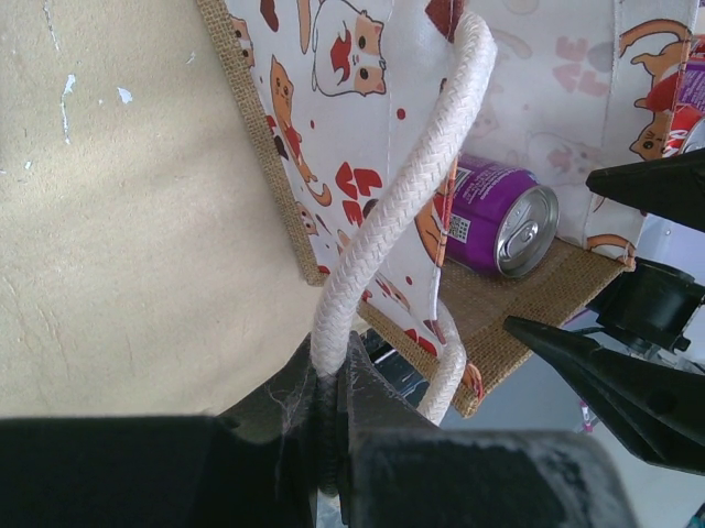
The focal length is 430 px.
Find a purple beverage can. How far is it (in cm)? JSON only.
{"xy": [502, 213], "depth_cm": 22.4}
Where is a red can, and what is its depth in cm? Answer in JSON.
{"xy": [681, 134], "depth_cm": 21.0}
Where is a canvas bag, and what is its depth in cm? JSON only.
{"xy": [334, 127], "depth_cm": 17.1}
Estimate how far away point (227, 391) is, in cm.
31.4
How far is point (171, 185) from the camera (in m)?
0.231
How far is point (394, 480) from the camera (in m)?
0.030
